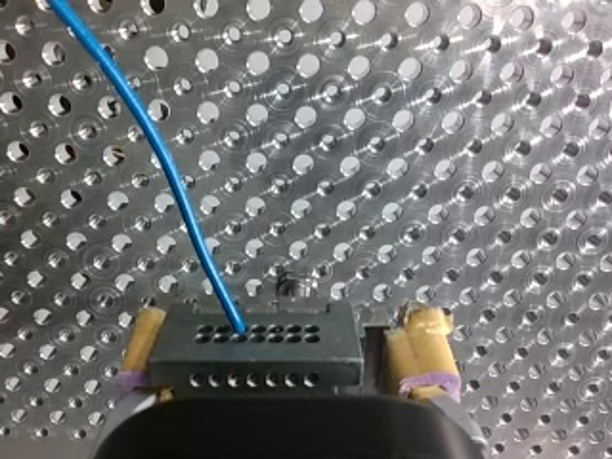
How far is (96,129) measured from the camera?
235 mm

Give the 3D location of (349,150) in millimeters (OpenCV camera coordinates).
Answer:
(18, -33, 242)

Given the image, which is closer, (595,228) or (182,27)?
(182,27)

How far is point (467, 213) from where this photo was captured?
254 mm

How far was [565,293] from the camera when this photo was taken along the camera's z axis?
0.270m

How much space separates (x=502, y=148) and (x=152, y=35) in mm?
148

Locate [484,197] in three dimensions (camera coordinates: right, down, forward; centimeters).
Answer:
(7.7, -1.3, 25.1)

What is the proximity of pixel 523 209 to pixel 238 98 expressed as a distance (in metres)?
0.131

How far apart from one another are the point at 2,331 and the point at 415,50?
0.741 feet

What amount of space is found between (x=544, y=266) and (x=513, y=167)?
51 mm

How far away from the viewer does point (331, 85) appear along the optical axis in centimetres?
23.2

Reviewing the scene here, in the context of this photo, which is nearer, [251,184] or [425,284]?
[251,184]

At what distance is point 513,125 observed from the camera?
0.240m

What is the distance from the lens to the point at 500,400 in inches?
11.52

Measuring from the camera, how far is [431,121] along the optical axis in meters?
0.238

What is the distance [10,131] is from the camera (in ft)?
0.771
